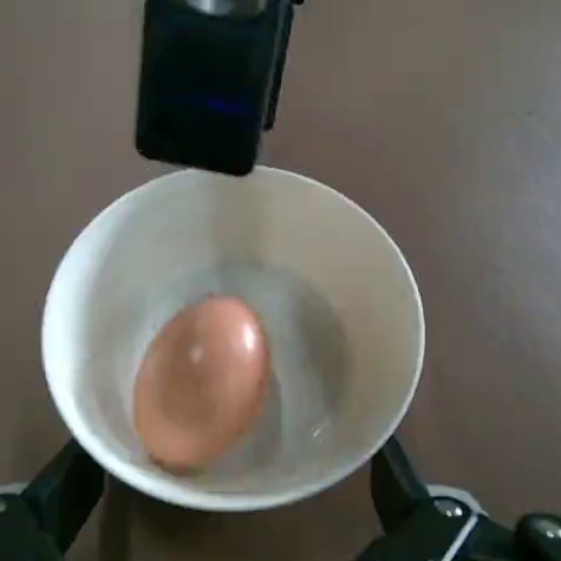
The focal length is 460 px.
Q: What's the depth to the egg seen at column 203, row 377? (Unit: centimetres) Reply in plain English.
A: From the viewpoint of this photo, the egg seen at column 203, row 377 is 14.5 cm away.
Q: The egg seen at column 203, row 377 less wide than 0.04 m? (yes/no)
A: No
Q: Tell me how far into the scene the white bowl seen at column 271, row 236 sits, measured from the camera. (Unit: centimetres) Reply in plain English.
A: Looking through the camera, the white bowl seen at column 271, row 236 is about 19.2 cm away.
